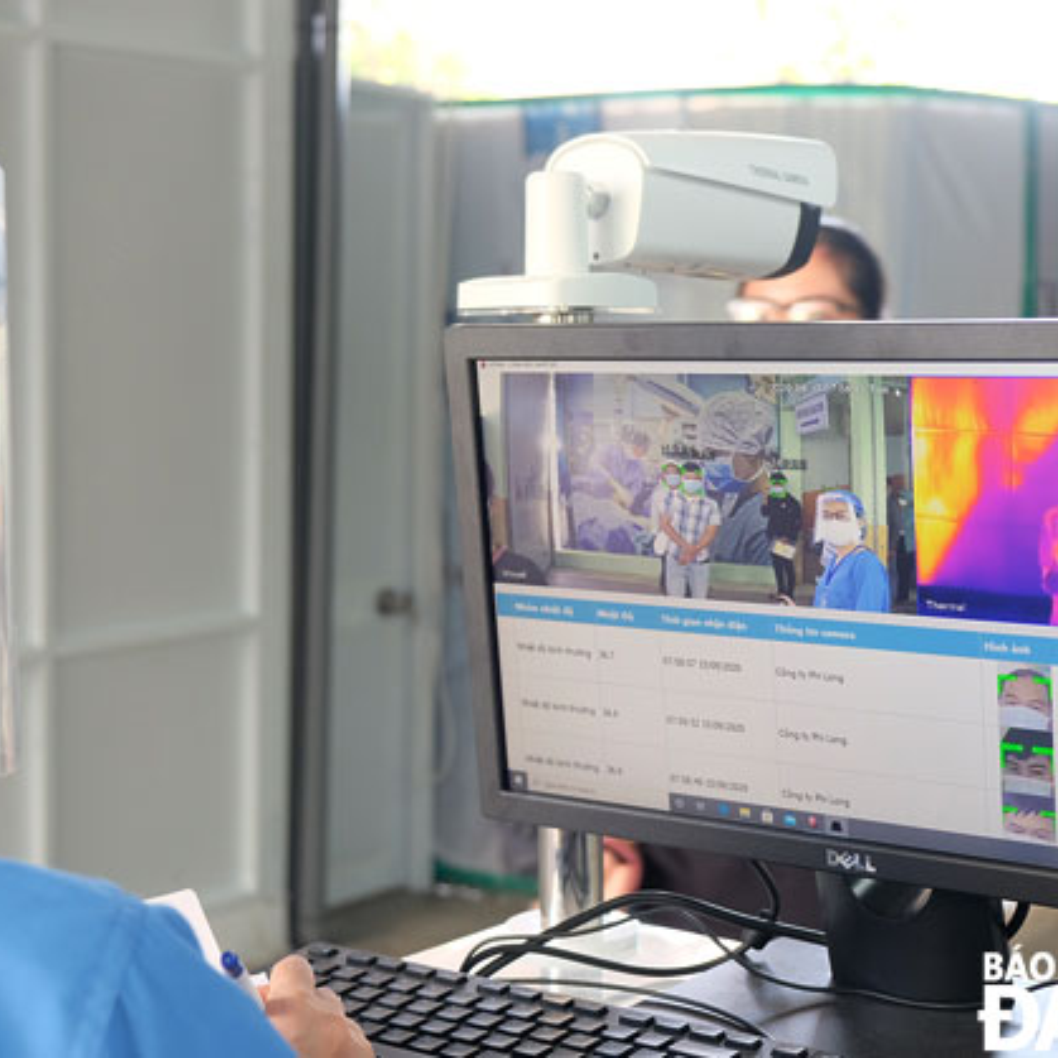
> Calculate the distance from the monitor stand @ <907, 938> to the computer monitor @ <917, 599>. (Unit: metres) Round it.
0.2
